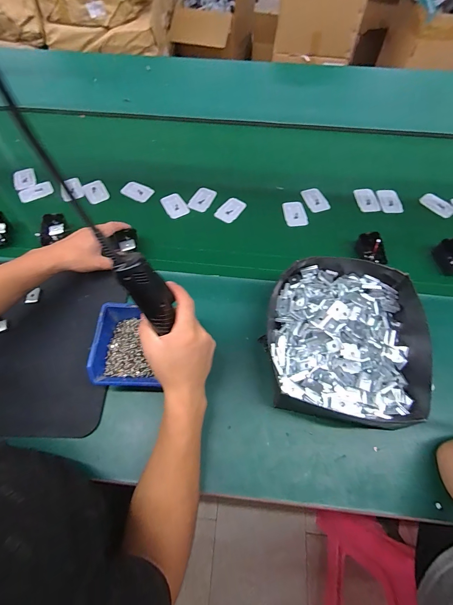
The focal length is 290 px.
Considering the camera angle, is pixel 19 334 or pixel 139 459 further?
pixel 19 334

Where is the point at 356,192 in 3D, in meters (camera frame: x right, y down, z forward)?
(0.299, -0.253, 0.673)

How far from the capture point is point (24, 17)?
1.384m

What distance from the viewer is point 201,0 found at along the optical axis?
184.4 cm

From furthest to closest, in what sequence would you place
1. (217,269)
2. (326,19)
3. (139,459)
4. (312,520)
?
(326,19), (312,520), (217,269), (139,459)

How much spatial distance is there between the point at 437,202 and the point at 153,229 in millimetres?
632

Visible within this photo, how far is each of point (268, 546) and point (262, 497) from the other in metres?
0.764

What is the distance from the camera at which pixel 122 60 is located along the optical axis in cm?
94.8

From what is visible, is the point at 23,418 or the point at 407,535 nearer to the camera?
the point at 23,418

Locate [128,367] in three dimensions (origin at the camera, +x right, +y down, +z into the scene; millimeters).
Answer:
(-151, 99, 451)

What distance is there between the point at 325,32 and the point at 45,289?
1.695 metres

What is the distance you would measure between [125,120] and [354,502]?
3.231ft

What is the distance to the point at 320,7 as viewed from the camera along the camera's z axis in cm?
131.3

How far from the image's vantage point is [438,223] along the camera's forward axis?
0.634 m

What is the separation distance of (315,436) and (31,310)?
517 millimetres

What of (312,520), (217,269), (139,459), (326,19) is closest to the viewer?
(139,459)

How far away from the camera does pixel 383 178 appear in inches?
27.29

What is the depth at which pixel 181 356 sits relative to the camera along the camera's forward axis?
35.1 cm

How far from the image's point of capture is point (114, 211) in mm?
660

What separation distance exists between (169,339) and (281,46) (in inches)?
68.79

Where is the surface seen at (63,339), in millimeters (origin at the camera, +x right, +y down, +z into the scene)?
(-279, 64, 502)

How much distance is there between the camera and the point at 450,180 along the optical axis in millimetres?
686

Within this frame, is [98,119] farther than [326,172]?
Yes
